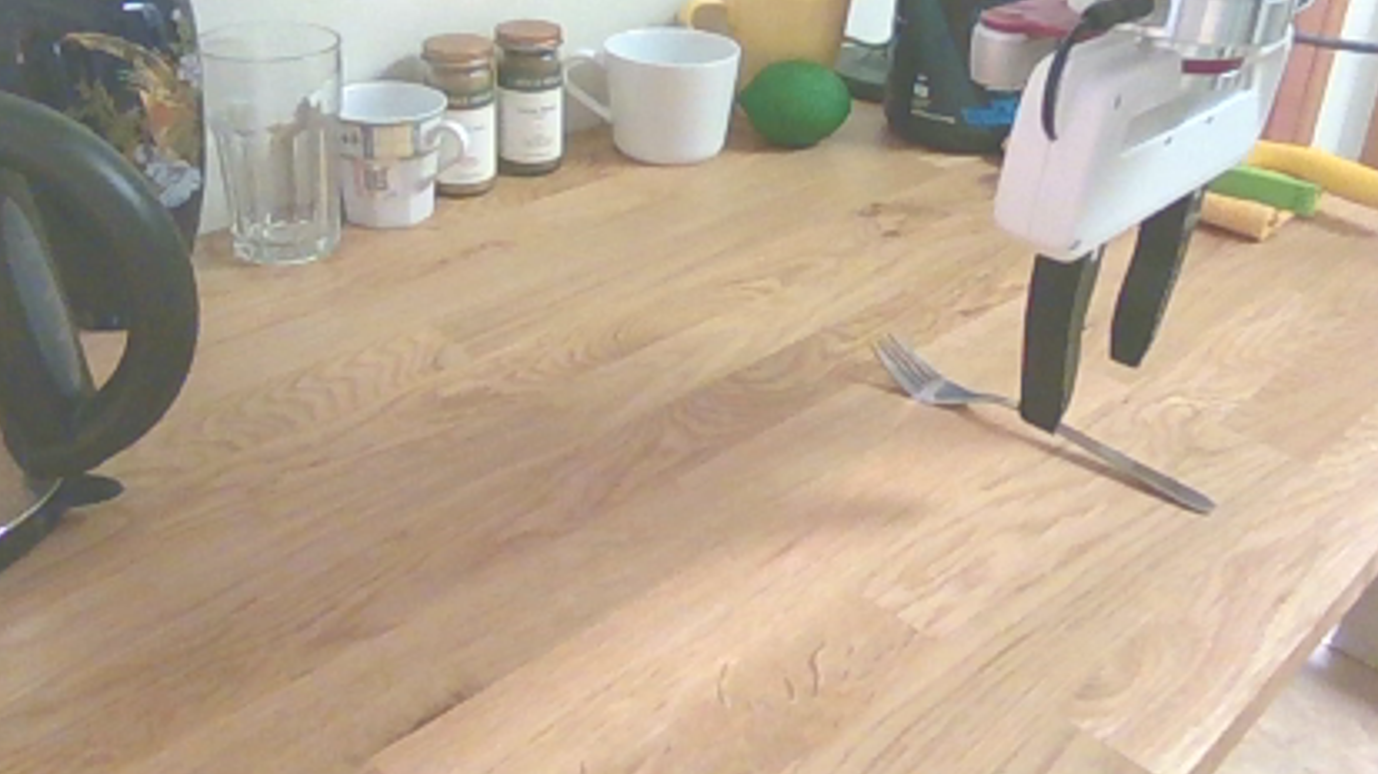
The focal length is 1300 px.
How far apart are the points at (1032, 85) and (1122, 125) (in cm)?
4.1
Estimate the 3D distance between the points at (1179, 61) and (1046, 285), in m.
0.10
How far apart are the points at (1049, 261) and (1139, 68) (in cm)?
9.3
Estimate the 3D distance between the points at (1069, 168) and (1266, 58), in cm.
17.3
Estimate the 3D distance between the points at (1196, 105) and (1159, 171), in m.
0.04
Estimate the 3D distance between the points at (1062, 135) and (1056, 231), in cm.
3.7
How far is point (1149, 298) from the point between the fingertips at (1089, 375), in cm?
5.0
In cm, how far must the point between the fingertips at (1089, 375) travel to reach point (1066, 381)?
5.6
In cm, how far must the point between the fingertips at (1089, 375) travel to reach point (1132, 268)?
5.8
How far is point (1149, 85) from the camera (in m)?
0.50
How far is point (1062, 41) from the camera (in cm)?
47.3
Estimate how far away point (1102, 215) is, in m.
0.51
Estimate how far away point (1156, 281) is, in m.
0.62
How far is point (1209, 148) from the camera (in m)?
0.58
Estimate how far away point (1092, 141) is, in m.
0.48
